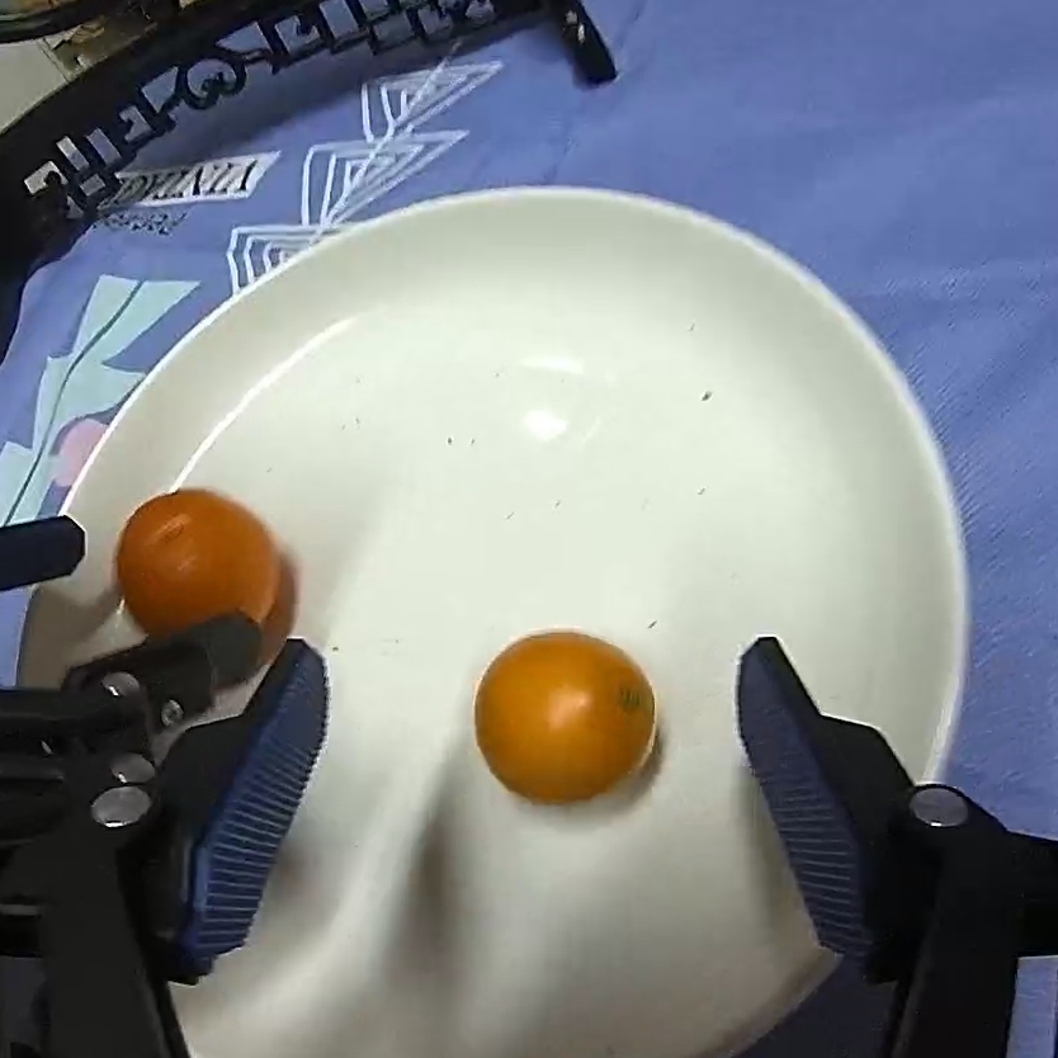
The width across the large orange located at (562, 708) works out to 35 millimeters.
